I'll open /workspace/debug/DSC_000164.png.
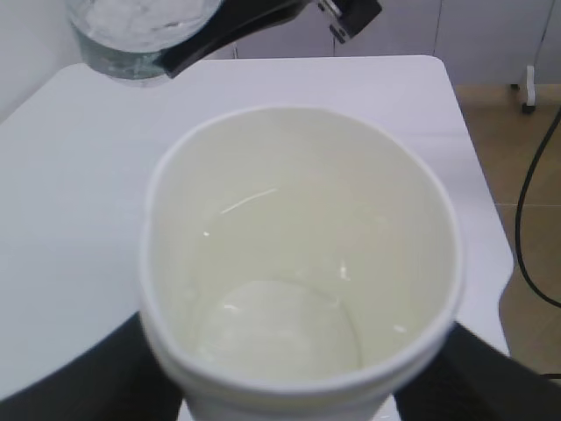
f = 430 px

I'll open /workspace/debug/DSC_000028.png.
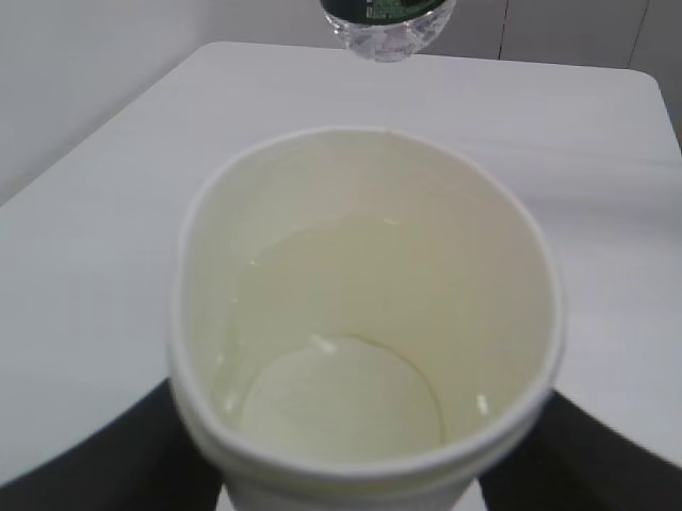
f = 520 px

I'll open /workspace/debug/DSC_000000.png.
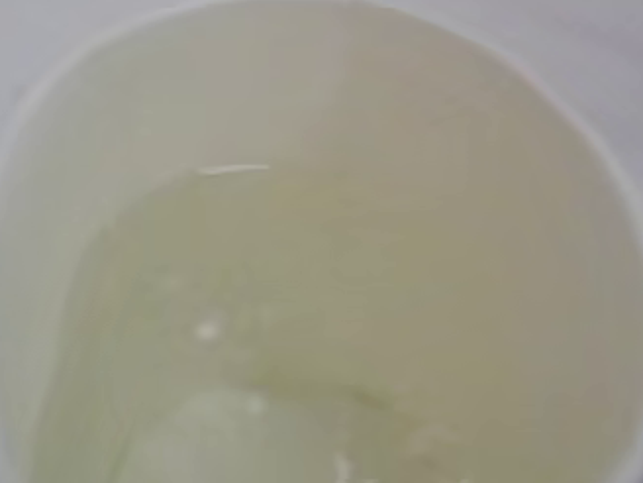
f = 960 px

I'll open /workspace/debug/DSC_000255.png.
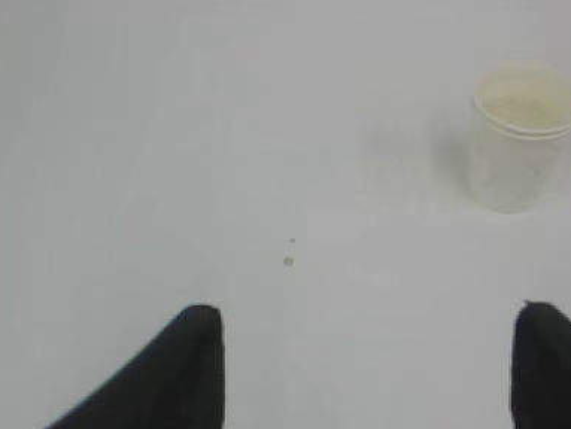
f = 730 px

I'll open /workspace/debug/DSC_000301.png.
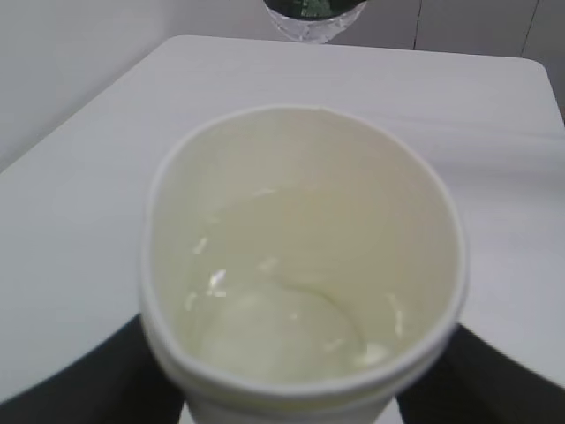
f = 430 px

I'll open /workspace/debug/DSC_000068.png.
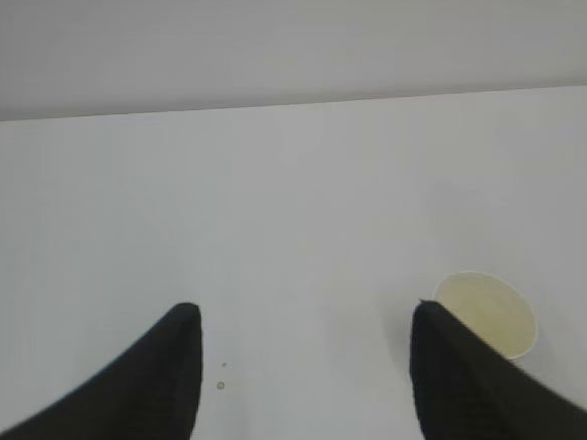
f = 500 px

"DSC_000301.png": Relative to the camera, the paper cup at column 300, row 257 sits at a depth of 140 mm.
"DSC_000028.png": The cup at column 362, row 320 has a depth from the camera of 144 mm.
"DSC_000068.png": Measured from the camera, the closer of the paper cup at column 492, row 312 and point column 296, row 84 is the paper cup at column 492, row 312.
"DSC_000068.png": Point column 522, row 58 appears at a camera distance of 682 mm.
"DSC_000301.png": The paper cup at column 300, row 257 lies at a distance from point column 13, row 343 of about 288 mm.
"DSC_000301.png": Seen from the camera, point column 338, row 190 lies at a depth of 124 mm.
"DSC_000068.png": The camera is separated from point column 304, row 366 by 408 mm.
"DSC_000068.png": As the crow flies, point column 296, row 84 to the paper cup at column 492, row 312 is 404 mm.
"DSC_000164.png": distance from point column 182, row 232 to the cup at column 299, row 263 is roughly 46 mm
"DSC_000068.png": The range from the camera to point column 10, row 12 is 537 mm.
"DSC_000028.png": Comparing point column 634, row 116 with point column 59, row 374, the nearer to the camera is point column 59, row 374.
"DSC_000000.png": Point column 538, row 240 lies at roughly 113 mm from the camera.
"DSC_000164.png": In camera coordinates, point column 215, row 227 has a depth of 124 mm.
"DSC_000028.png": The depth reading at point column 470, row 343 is 118 mm.
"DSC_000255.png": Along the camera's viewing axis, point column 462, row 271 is 471 mm out.
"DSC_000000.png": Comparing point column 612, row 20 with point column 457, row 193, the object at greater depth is point column 612, row 20.
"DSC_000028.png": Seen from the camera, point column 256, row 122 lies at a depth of 587 mm.
